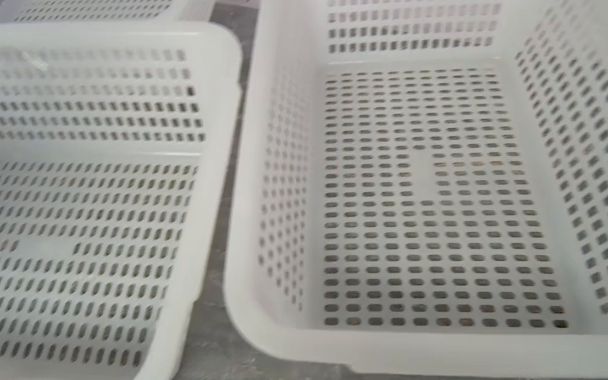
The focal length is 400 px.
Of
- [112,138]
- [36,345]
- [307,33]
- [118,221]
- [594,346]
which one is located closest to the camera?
[594,346]

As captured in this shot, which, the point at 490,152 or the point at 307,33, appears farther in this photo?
the point at 307,33

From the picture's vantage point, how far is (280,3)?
0.33 meters

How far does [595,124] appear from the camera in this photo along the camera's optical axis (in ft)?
0.96

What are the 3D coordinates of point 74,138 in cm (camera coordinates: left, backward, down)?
(21.6, -37.8, -4.4)

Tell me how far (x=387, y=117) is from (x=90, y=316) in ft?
0.98

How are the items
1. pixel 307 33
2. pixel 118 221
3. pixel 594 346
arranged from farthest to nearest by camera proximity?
pixel 307 33 → pixel 118 221 → pixel 594 346

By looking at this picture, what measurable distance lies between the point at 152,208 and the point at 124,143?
73 mm

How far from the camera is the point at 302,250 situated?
0.970ft

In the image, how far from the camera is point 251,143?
0.800 feet

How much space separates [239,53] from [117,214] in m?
0.17

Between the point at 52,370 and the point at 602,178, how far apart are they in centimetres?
40.5

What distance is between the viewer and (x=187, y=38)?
0.31m

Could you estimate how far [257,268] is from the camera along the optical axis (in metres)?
0.20

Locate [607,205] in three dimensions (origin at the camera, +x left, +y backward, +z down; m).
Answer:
(-0.206, -0.271, 0.011)

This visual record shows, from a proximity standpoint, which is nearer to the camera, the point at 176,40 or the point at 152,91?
the point at 176,40

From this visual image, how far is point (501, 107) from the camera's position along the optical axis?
1.249 feet

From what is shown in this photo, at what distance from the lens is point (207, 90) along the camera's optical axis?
33.0 cm

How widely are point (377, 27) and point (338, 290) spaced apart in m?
0.25

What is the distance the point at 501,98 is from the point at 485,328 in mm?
217

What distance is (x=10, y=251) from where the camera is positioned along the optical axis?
1.080 feet

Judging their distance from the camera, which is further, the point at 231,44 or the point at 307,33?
the point at 307,33

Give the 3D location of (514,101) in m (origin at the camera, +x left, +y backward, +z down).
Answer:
(-0.197, -0.381, -0.075)
